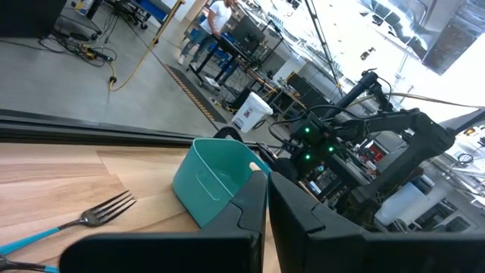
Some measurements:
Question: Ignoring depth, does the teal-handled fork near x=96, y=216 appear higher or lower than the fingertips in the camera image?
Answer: lower

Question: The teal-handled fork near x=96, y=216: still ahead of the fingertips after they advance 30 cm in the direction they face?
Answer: nope

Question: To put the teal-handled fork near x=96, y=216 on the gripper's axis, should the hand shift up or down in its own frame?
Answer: down

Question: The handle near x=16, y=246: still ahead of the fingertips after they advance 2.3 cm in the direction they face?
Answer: yep

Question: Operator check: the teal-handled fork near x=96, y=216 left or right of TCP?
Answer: left

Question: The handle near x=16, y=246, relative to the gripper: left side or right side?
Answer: left

